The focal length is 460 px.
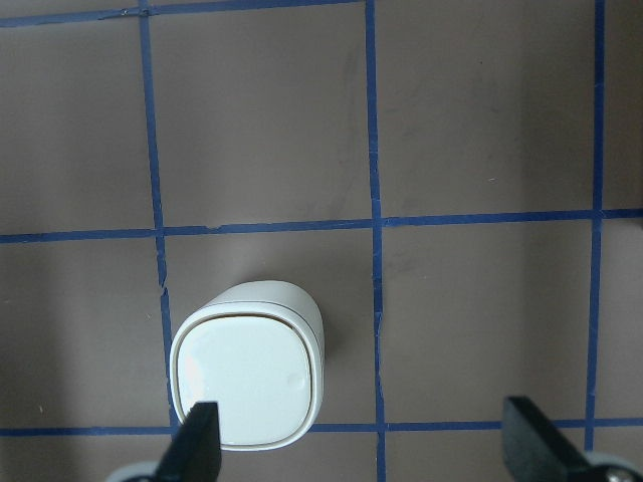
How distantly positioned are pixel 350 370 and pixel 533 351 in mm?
208

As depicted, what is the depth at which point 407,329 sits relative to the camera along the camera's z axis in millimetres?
525

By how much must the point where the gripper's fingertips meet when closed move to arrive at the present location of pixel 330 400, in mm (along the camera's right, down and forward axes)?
(-8, 129, 380)

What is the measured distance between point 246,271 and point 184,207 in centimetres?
9.9

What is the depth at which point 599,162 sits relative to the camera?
1.611ft

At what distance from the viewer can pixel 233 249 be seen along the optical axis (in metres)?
0.52

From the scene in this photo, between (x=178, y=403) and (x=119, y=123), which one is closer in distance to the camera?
(x=178, y=403)

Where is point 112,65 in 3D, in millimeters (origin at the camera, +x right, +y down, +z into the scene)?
(-232, -185, 498)

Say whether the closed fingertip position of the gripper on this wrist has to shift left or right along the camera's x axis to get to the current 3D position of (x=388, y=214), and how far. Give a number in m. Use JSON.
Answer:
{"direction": "right", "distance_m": 0.056}

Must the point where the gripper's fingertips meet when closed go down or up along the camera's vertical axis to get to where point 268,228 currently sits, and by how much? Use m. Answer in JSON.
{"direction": "up", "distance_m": 0.071}

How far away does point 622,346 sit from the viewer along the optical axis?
0.52 m

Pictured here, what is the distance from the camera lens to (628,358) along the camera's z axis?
20.36 inches

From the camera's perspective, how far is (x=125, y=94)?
0.50 m

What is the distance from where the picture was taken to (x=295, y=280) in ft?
1.72

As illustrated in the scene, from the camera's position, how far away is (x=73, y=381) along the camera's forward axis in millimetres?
552

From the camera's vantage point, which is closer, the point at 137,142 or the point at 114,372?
the point at 137,142

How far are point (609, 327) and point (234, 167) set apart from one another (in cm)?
45.1

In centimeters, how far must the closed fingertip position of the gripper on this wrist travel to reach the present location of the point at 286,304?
25.9

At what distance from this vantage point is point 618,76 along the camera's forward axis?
0.48m

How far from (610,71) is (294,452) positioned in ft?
1.79

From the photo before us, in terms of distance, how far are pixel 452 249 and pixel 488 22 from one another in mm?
239

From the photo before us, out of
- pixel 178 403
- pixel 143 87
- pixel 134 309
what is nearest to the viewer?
pixel 178 403

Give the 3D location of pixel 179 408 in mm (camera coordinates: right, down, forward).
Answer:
(-129, 149, 405)

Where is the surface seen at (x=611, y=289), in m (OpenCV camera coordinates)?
(0.312, 0.057, 0.508)

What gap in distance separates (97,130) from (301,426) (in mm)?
378

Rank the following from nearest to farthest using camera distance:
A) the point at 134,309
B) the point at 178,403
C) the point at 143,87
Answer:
1. the point at 178,403
2. the point at 143,87
3. the point at 134,309
